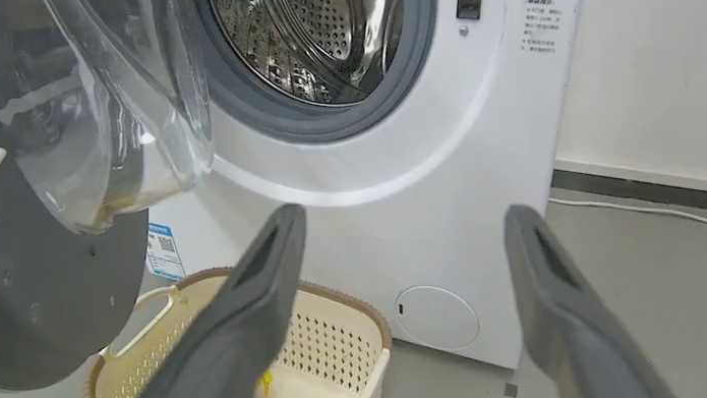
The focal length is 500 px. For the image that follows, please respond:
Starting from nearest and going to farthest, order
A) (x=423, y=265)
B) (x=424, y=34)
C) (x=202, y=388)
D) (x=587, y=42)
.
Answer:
(x=202, y=388) → (x=424, y=34) → (x=423, y=265) → (x=587, y=42)

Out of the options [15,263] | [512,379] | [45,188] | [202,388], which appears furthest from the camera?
[512,379]

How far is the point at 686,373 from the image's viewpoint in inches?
25.69

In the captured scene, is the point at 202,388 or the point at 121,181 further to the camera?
the point at 121,181

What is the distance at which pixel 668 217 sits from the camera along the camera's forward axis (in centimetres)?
95.1

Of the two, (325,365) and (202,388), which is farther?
(325,365)

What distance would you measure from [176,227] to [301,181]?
24.3 centimetres

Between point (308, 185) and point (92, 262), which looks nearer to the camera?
point (92, 262)

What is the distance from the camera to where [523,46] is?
1.411 feet

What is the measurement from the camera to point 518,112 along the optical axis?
0.46 metres

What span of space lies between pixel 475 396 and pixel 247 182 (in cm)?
41.2

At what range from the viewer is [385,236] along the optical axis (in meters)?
0.61

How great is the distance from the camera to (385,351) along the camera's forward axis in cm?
53.0

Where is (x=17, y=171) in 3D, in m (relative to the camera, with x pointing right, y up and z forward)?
(-0.175, 0.015, 0.272)

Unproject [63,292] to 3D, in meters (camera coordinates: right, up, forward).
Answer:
(-0.164, -0.053, 0.296)

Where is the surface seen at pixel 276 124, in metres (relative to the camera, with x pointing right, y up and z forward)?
(-0.093, 0.091, 0.617)

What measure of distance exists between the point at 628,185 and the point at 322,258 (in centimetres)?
69.5

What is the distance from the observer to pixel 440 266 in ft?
1.96

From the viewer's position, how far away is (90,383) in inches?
20.61

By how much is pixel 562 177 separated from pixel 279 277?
1.05 meters

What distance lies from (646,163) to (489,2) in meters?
0.70

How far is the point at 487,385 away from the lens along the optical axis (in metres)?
0.67

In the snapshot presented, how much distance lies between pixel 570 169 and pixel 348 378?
2.172 feet
